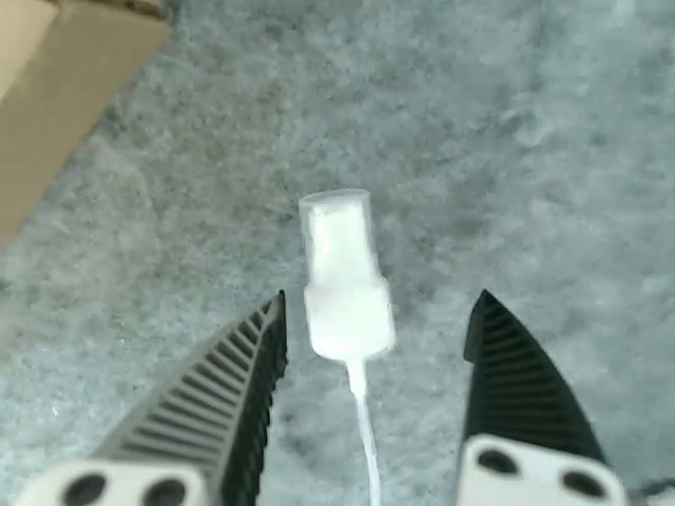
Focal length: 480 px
Q1. What's the as-the-crow-flies distance from the spot at column 554, row 400 to the spot at column 402, row 220, in meters?
A1. 0.059

Q2. Estimate how far from the lens the spot at column 402, row 220 is. Give it in meters.
A2. 0.130

Q3. Using depth, how far is the spot at column 464, row 323 from the spot at column 620, row 85, in meters?
A3. 0.073

Q4. Identify whichever of the spot at column 554, row 400 and the spot at column 620, row 85 lies farther from the camera.
A4. spot at column 620, row 85

Q5. Has the spot at column 248, row 189 got more than 0.24m of space between it and the camera?
A5. nope

Q6. I want the one farther from the camera, the spot at column 315, row 471 or the spot at column 520, row 313.
A6. spot at column 315, row 471

Q7. Tell me how far it is between the spot at column 315, row 471 and the spot at column 520, row 313. Give it in meters.
A7. 0.085

Q8. Need depth of the spot at column 464, row 323 from the camera. Give it in meters.
A8. 0.141

